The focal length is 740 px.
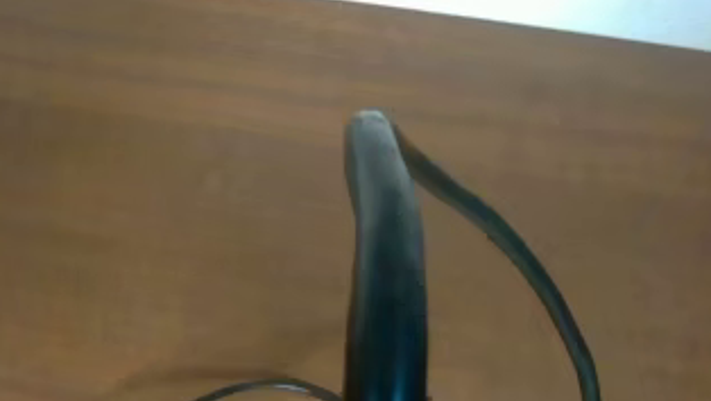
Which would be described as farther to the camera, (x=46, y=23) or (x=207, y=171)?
(x=46, y=23)

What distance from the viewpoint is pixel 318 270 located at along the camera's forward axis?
0.54 meters

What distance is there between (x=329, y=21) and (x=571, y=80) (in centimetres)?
21.2

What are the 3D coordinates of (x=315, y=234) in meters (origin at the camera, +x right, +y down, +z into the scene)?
(-0.030, 0.026, 0.549)

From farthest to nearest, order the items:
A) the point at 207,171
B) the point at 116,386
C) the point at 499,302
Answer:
the point at 207,171 → the point at 499,302 → the point at 116,386

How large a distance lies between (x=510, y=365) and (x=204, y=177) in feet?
0.88

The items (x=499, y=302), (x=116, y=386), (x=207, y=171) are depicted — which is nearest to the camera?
(x=116, y=386)

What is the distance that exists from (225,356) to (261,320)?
0.04m

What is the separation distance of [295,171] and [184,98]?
11.5 centimetres

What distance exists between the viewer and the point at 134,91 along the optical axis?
605 mm

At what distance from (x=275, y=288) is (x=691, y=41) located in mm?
411

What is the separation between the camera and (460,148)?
59.0cm

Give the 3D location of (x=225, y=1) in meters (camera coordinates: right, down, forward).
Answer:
(-0.115, -0.174, 0.653)

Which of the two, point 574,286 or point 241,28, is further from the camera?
point 241,28

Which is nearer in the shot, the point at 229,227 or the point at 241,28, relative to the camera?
the point at 229,227

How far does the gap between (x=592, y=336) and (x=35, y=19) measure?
525 millimetres

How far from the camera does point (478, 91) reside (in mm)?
616

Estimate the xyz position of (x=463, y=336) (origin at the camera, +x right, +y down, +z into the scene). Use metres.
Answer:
(0.075, 0.096, 0.516)

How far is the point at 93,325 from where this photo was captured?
50.9cm

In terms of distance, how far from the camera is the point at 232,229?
0.55 m

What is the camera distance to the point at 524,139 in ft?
1.95

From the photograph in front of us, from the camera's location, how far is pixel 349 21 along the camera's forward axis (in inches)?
25.46

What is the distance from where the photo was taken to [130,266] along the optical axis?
20.92 inches
